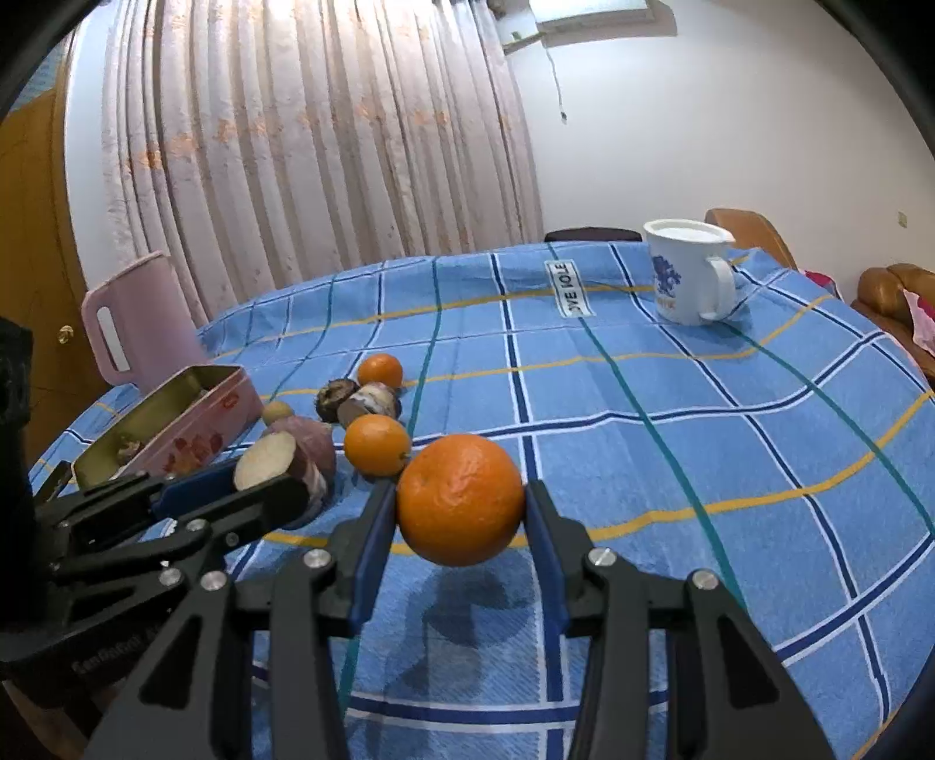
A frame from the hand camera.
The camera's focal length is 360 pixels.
Viewed from the camera, which direction does the orange at (459, 494) move if it trades places with the white cup at (696, 291): left or right?
Answer:
Right
Under the convention that brightness falls off with distance from the lens in a depth image, which object shows up more dimly, the white cup at (696, 291) or the orange at (459, 494)?
Answer:
The white cup
Which way would a fan aimed from the orange at (459, 494) at the white cup at (696, 291) push the air, left or right as seen by the camera?
Answer:
Right
After mirroring the image top-to-bottom, which would appear higher, the orange at (459, 494) or the white cup at (696, 291)?
Answer:
The orange
If the camera faces along -z, as in OpenGL, which would have the larger z coordinate, the white cup at (696, 291) or the orange at (459, 494)?
Answer:
The orange
